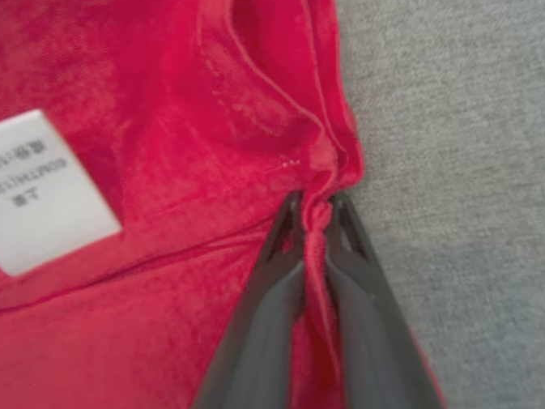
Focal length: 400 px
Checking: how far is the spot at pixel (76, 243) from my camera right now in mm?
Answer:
About 106 mm.
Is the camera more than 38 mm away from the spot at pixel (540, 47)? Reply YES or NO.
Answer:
YES
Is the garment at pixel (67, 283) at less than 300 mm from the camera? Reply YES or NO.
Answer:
YES
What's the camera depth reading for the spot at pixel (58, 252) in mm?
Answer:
About 107 mm.
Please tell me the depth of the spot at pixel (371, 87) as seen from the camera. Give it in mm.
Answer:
Depth: 93 mm.
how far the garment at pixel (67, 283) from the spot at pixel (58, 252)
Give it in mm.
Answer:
Close to 9 mm.
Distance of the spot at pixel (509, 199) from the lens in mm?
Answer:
The spot at pixel (509, 199) sits about 87 mm away.
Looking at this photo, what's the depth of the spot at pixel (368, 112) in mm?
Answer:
Maybe 93 mm.
